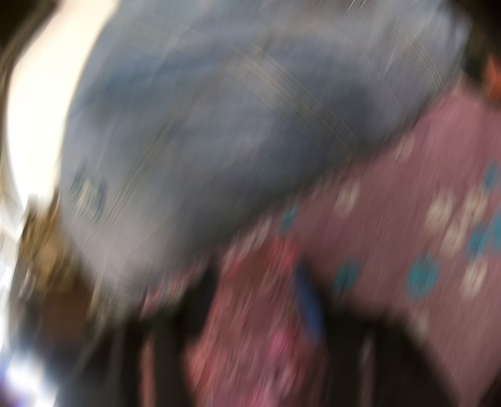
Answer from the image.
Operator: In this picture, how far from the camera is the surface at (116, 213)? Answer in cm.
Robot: Approximately 30.2 cm.
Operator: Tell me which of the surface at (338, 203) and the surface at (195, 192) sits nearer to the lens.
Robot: The surface at (338, 203).
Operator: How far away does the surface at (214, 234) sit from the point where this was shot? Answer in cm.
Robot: Approximately 27.5 cm.
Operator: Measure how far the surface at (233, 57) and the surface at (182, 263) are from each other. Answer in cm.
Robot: Approximately 32.9 cm.
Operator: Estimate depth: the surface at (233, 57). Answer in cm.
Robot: Approximately 14.4 cm.
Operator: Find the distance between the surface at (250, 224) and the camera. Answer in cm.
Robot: Approximately 24.9 cm.
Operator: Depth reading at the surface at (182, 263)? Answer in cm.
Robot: Approximately 33.0 cm.
